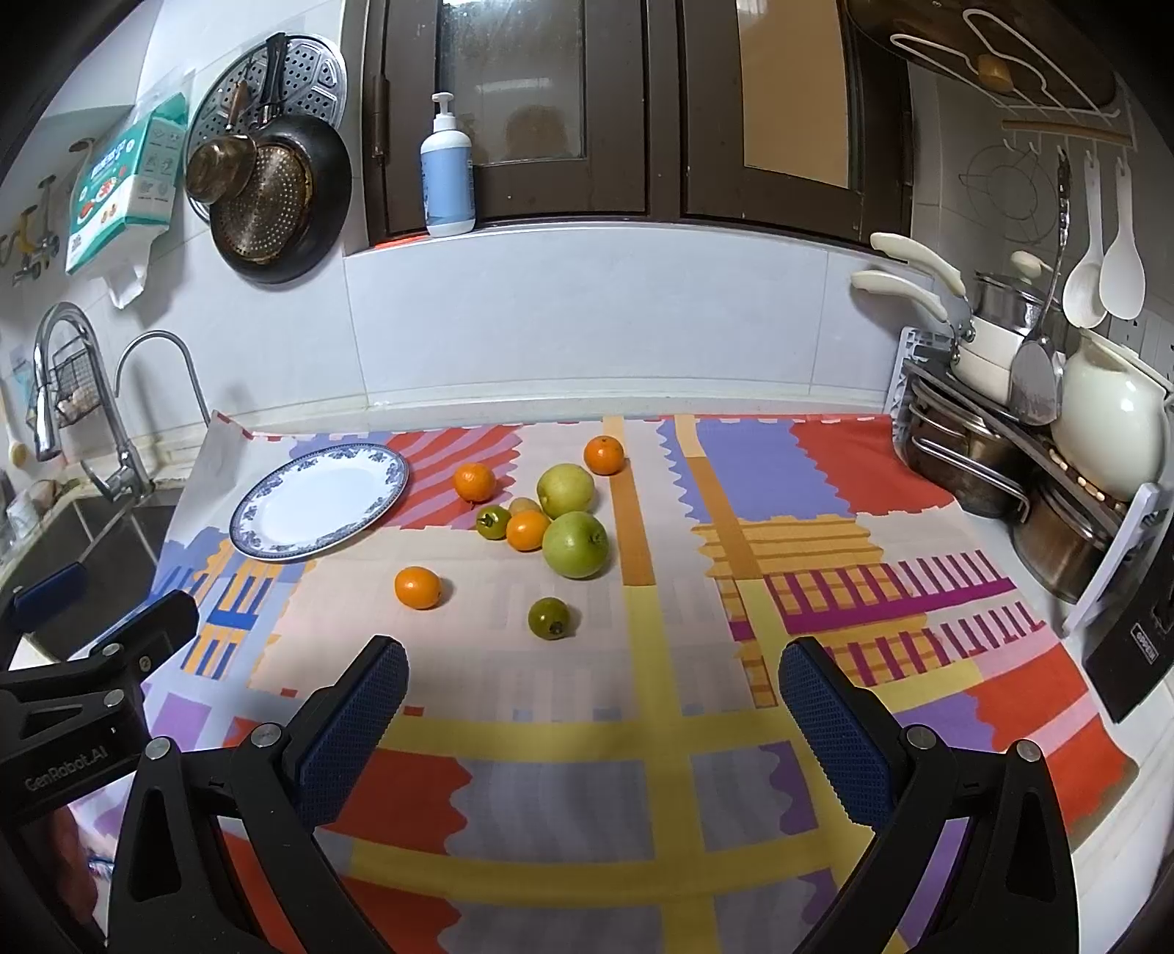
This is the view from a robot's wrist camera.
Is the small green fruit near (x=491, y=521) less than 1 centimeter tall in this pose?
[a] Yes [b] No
b
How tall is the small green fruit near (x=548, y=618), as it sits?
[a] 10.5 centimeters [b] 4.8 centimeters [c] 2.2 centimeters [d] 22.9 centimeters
c
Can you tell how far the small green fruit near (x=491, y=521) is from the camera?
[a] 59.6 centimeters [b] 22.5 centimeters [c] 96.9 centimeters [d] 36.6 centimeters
d
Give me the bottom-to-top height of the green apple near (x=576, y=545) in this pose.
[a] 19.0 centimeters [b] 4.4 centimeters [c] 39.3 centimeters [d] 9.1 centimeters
b
